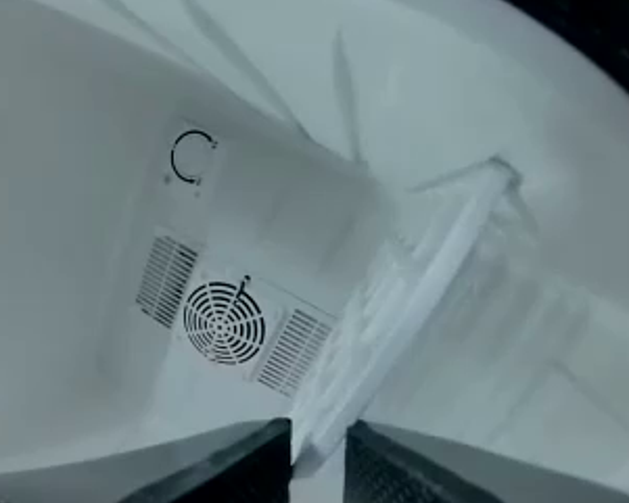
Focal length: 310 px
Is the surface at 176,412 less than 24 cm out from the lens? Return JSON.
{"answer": false}
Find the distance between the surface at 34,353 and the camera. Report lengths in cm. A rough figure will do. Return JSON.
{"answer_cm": 21}
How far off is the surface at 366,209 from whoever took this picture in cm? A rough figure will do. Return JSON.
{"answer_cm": 24}
